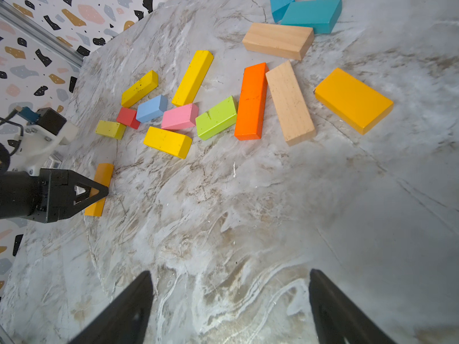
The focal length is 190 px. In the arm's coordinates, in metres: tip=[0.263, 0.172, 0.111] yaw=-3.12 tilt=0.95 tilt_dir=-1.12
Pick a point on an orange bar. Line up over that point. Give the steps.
Orange bar: pixel (248, 130)
Where the gripper would land: (288, 267)
Error right in the image ≈ -0.026 m
Error up in the image ≈ 0.131 m
Image right, in the arm's axes = (cos(yaw), sin(yaw)) = (cos(-3.12), sin(-3.12)) = (-1.000, -0.022)
Image up, in the arm's axes = (-sin(yaw), cos(yaw)) = (0.022, -1.000)
Move = error right · image right + error up · image up = -0.026 · (-1.000, -0.022) + 0.131 · (0.022, -1.000) = (0.029, -0.130) m
Goal = tip + move = (0.263, 0.172) + (0.029, -0.130) = (0.292, 0.042) m
Distance to move = √(0.029² + (-0.130)²) = 0.133 m
Lined up to begin with (within 0.02 m)? 0.133 ≥ 0.02, so no
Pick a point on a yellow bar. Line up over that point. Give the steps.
Yellow bar: pixel (202, 60)
Where the gripper would land: (288, 267)
Error right in the image ≈ -0.098 m
Error up in the image ≈ 0.266 m
Image right, in the arm's axes = (cos(yaw), sin(yaw)) = (cos(-3.12), sin(-3.12)) = (-1.000, -0.022)
Image up, in the arm's axes = (-sin(yaw), cos(yaw)) = (0.022, -1.000)
Move = error right · image right + error up · image up = -0.098 · (-1.000, -0.022) + 0.266 · (0.022, -1.000) = (0.104, -0.264) m
Goal = tip + move = (0.263, 0.172) + (0.104, -0.264) = (0.367, -0.092) m
Distance to move = √(0.104² + (-0.264)²) = 0.284 m
Lined up to begin with (within 0.02 m)? 0.284 ≥ 0.02, so no
